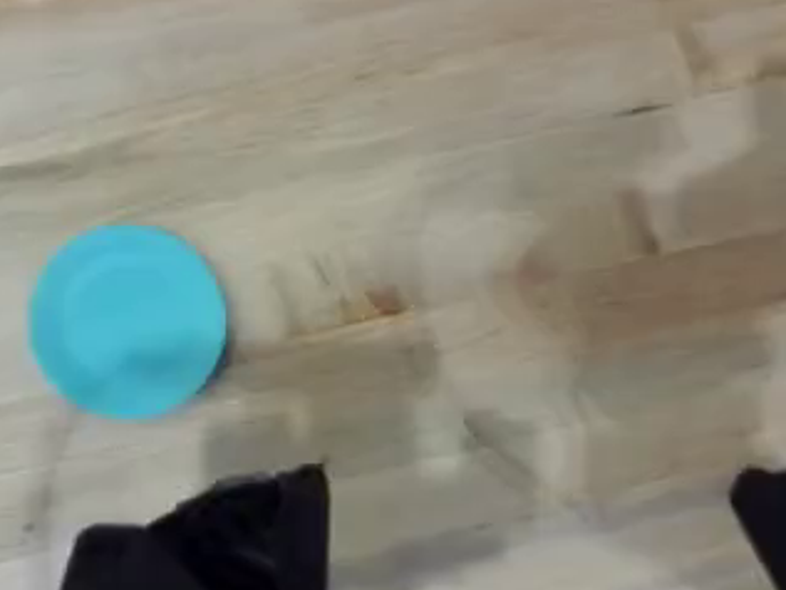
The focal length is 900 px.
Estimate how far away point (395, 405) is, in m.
0.554
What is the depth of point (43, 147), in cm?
54.0
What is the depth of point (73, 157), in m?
0.541
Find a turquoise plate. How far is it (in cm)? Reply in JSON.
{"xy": [130, 321], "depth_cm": 53.8}
